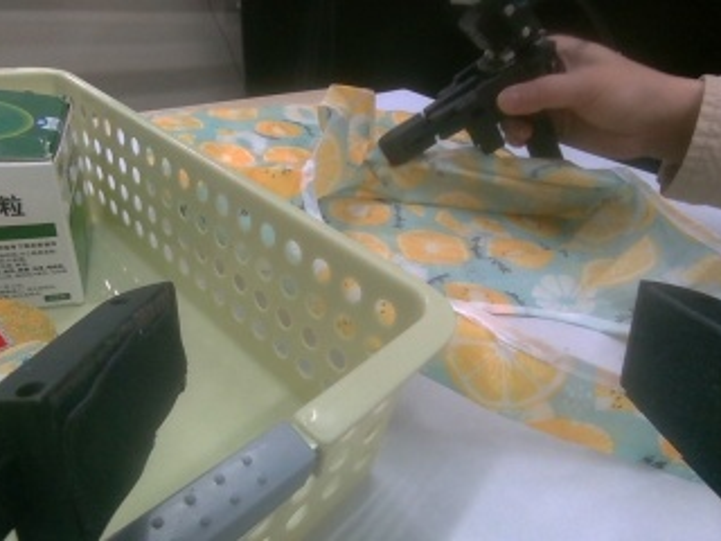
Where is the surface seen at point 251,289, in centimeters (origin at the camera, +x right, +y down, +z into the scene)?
(-4.7, 0.8, 20.8)

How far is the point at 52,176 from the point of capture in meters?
0.201

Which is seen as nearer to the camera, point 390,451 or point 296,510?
point 296,510

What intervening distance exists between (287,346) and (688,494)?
0.590ft

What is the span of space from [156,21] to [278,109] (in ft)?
4.174

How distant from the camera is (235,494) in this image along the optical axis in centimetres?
8.6

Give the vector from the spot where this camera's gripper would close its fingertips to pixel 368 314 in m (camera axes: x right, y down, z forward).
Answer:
(-0.005, 0.007, 0.051)

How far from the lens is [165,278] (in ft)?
0.860

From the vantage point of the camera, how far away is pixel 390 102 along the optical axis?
25.09 inches

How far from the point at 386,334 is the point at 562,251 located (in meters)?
0.242

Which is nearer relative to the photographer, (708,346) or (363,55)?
(708,346)

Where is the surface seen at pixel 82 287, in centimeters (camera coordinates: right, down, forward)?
(-13.5, 0.8, 23.4)

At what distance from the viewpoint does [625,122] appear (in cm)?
33.9

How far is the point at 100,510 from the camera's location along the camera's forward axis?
0.064 m

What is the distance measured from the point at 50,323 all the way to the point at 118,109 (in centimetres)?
11.7

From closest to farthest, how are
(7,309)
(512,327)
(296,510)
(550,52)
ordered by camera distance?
(296,510), (7,309), (512,327), (550,52)

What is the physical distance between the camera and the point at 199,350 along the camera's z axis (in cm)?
22.5

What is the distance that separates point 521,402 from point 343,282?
0.108 m

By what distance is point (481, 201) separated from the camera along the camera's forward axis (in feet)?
1.273

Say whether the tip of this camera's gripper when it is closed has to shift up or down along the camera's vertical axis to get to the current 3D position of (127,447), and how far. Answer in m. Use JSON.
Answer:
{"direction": "down", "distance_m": 0.019}

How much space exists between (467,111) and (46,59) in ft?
4.773

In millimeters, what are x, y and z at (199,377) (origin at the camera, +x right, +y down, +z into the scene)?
(-70, 47, 212)

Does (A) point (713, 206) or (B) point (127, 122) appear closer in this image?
(B) point (127, 122)

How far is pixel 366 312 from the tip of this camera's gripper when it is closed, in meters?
0.053

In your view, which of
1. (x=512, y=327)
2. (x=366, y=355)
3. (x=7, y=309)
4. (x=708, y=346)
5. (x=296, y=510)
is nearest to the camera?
(x=708, y=346)

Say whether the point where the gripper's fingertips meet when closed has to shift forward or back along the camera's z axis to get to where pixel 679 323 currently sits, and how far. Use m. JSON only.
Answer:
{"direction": "back", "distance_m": 0.034}

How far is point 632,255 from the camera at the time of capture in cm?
33.7
